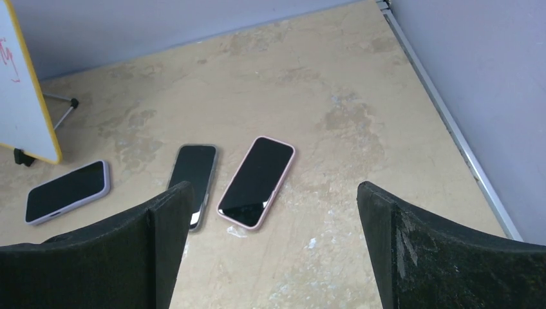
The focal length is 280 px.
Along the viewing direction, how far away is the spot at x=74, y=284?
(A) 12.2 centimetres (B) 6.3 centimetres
B
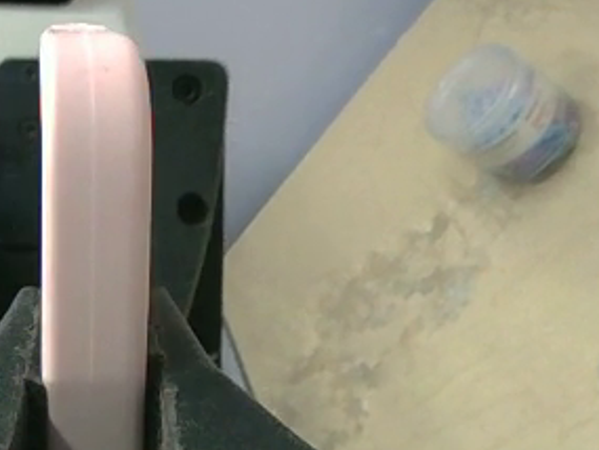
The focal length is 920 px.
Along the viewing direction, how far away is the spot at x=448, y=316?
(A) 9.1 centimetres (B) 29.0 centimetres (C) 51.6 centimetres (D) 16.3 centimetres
C
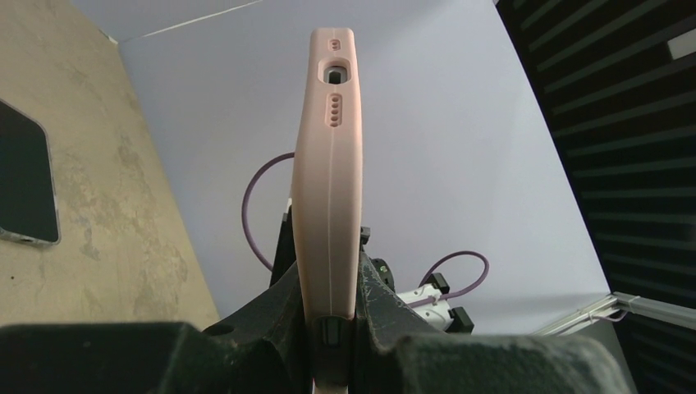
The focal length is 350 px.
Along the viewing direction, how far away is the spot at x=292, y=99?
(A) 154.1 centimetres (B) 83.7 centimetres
B
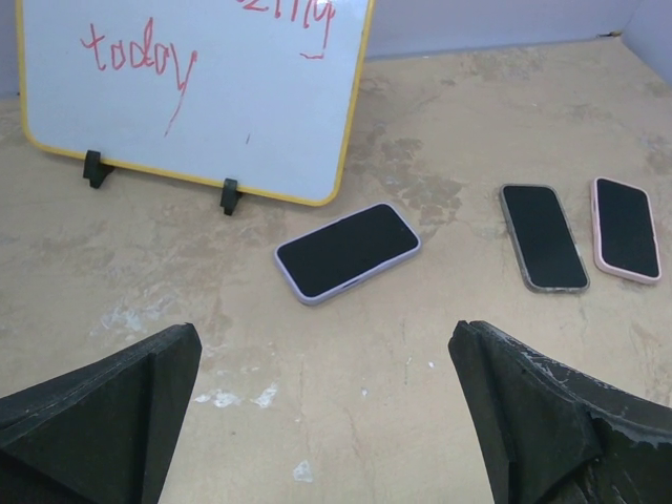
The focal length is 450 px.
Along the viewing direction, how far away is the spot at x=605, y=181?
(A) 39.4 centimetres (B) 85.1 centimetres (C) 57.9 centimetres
C
